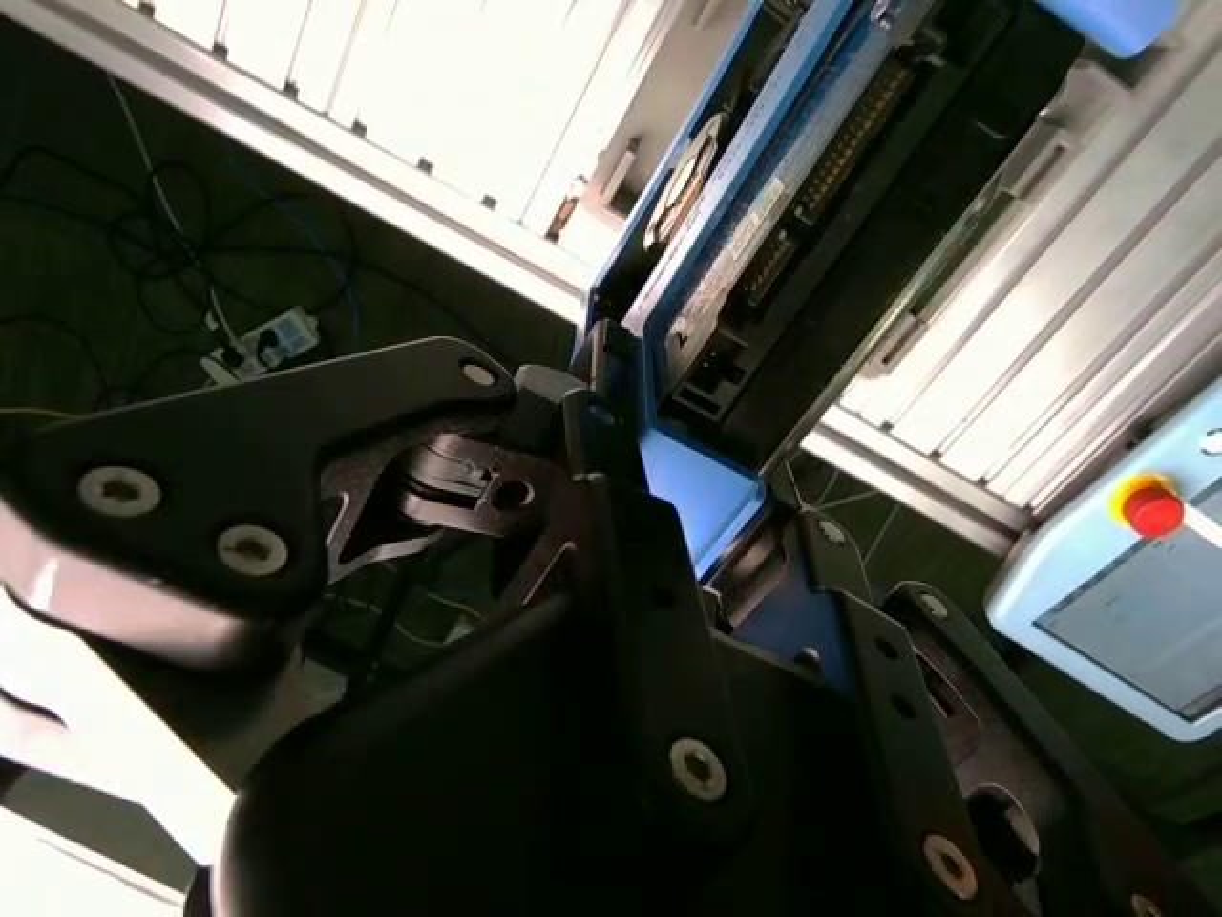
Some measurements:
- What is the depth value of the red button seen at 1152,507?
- 17 in.
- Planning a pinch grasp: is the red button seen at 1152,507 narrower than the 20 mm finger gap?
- No.
